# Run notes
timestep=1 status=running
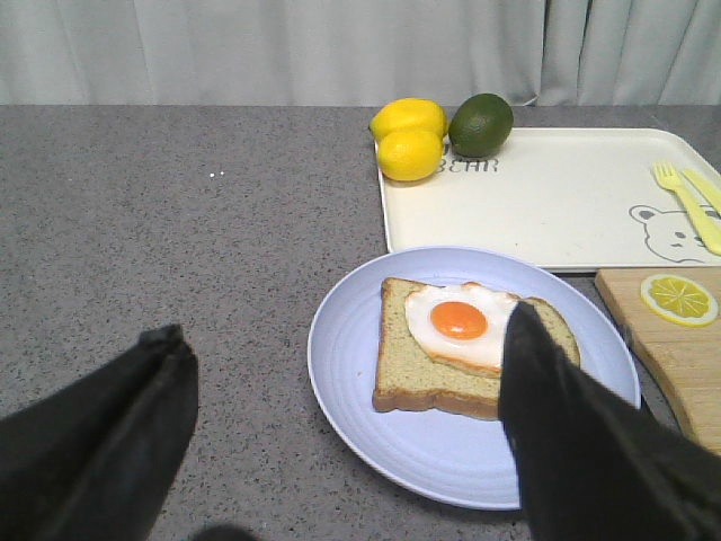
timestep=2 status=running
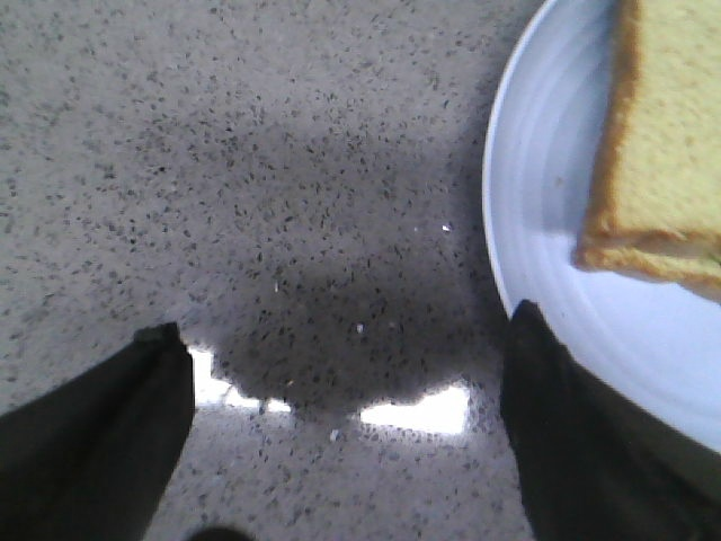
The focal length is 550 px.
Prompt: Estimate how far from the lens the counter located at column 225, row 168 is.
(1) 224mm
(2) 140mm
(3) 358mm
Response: 1

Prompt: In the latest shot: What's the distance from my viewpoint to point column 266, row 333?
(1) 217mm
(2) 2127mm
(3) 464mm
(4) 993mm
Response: 1

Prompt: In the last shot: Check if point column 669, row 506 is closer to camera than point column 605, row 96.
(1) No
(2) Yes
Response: 2

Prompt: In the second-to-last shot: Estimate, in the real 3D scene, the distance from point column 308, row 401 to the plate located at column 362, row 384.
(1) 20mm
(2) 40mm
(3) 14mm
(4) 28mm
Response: 2

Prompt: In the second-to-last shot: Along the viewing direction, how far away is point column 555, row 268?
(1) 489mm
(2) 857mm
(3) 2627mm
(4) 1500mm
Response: 1

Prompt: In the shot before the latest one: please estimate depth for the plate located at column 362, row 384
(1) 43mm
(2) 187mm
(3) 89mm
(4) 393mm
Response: 4

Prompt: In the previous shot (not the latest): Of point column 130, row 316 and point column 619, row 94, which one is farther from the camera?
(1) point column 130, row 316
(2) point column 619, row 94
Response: 2

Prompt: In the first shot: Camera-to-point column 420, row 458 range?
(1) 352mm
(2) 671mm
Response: 1

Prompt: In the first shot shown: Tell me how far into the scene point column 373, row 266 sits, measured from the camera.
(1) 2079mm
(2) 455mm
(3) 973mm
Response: 2

